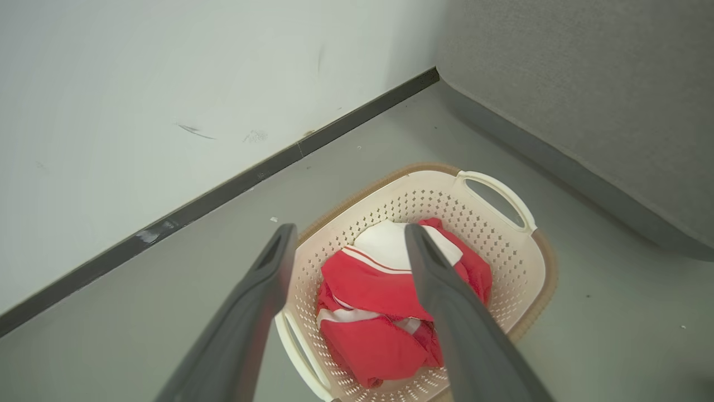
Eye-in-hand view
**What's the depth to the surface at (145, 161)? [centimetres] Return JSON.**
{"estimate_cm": 43.0}

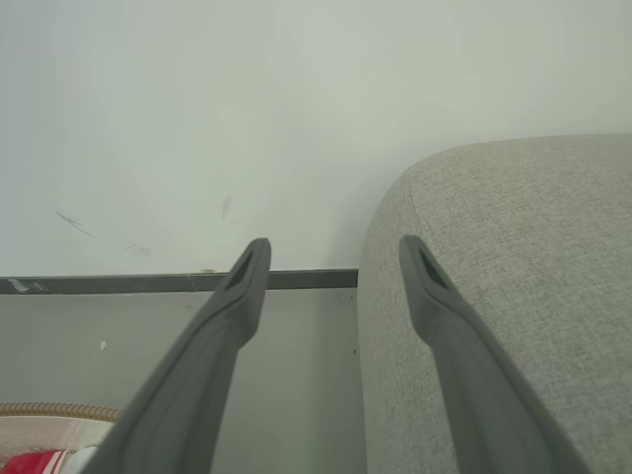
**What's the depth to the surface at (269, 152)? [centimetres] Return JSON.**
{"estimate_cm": 40.8}

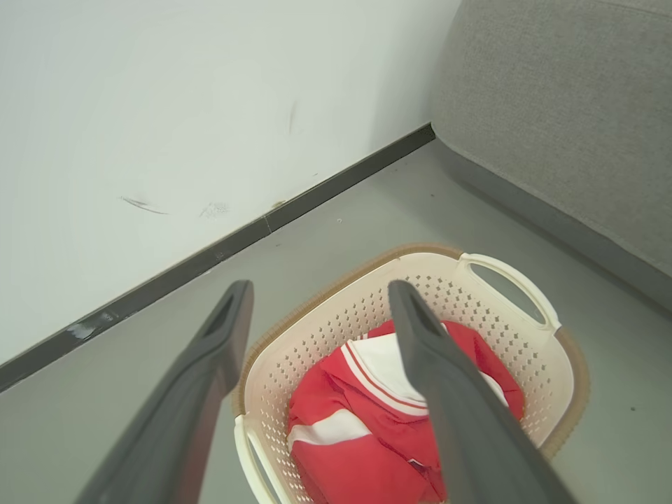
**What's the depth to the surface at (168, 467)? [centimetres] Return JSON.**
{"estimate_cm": 5.5}

